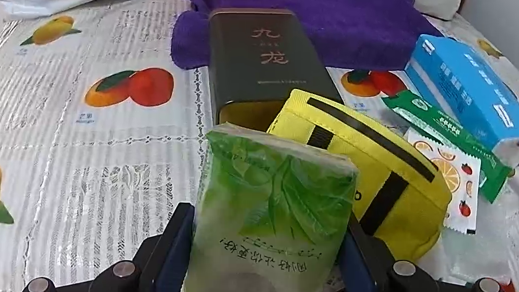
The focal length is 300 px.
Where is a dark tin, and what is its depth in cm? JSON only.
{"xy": [262, 62], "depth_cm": 19.6}
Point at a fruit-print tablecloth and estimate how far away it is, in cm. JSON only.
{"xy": [34, 136], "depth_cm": 20.2}
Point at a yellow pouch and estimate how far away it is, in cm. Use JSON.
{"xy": [386, 174], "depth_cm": 14.1}
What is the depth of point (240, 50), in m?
0.203
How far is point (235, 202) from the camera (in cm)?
9.5
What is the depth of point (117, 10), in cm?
35.1
